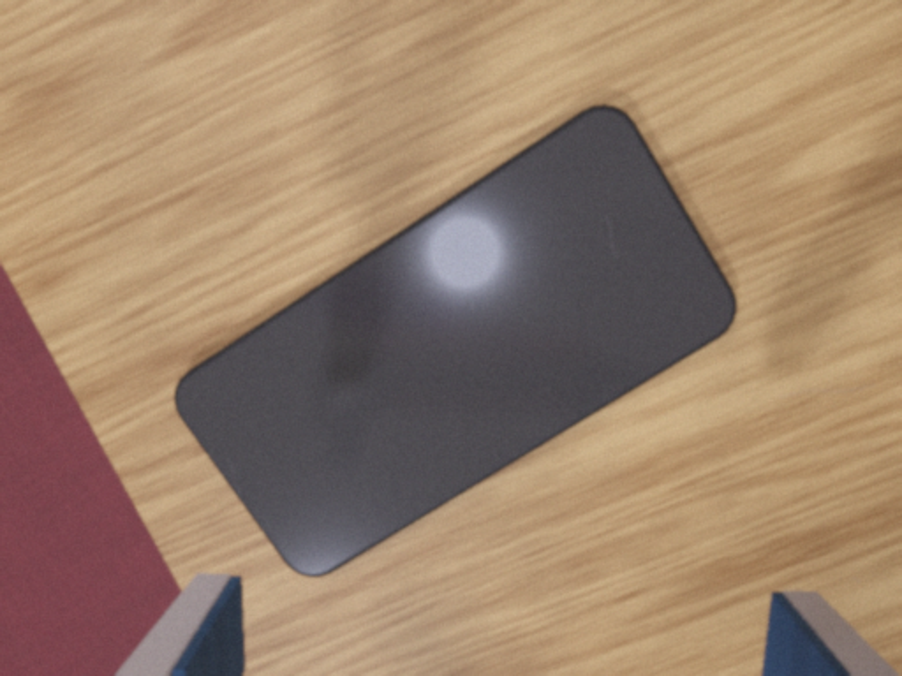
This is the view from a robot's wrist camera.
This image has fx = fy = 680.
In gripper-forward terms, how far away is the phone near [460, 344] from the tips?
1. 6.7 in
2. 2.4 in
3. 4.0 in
2

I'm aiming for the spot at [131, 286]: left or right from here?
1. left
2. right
1

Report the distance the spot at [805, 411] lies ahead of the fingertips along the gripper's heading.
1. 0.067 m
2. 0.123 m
1

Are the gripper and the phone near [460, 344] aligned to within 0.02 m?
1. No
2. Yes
1

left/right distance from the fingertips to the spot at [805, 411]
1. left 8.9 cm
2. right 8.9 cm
2

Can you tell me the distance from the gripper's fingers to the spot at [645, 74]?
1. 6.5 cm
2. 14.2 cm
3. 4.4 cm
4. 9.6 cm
2

